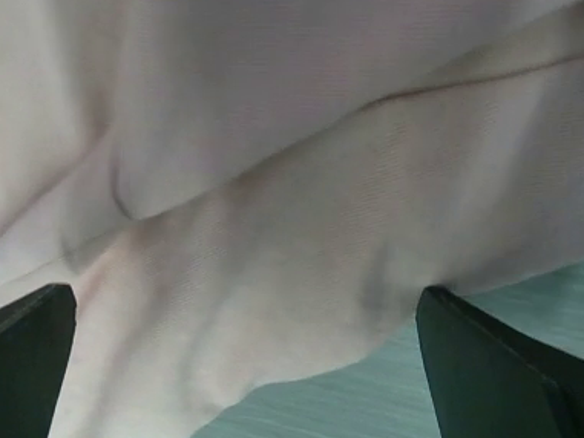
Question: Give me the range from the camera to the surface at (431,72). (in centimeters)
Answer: 12.1 cm

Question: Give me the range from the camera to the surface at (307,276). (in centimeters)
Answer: 15.1 cm

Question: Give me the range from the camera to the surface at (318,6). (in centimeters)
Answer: 11.9 cm

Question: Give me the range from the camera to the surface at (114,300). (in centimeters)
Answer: 17.5 cm

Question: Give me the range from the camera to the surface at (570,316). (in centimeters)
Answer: 14.4 cm

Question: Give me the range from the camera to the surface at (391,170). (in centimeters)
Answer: 13.2 cm

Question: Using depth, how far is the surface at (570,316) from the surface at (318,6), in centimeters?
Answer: 9.1 cm

